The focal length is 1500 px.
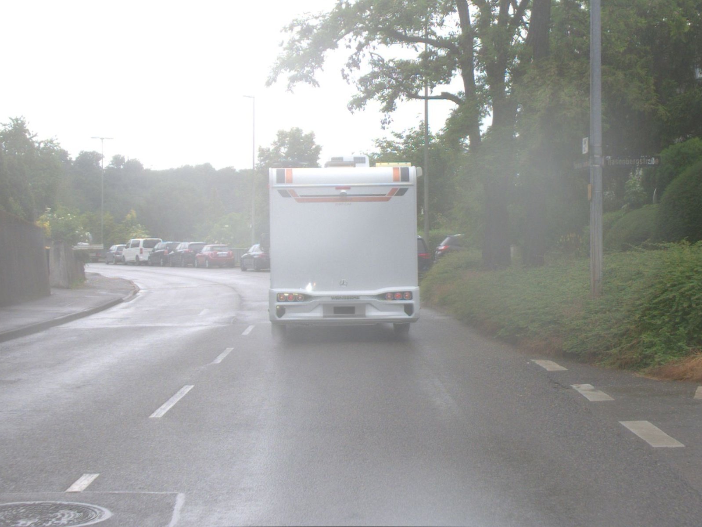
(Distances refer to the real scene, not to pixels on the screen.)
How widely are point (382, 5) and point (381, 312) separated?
647 inches

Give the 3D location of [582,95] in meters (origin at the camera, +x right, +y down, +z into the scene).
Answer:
(4.01, -2.89, 26.09)

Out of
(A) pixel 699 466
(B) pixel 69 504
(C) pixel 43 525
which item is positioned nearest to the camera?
(C) pixel 43 525

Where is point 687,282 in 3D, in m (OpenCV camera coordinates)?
(3.90, 0.21, 17.46)

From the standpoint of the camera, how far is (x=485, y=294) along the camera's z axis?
26.6 m

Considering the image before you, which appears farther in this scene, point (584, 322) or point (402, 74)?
point (402, 74)

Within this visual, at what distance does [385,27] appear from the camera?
1207 inches

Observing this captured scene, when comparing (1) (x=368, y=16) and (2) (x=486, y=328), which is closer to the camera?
(2) (x=486, y=328)

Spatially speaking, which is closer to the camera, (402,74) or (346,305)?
(346,305)

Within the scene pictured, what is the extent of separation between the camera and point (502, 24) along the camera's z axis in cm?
2845

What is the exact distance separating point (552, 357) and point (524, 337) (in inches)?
77.2

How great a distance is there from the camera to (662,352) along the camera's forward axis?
17.0 meters

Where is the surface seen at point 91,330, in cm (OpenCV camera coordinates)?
(-466, 119, 2691)

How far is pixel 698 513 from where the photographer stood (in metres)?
8.71

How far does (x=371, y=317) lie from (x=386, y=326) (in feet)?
0.89

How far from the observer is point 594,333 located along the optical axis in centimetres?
1855

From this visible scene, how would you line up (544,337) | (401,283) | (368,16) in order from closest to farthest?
(544,337) < (401,283) < (368,16)

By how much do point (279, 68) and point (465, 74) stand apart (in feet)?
12.8

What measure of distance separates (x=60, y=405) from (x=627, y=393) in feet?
18.1

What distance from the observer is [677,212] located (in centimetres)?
3378

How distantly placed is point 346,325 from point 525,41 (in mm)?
12266

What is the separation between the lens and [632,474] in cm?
1007

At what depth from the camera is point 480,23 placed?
32.8 meters
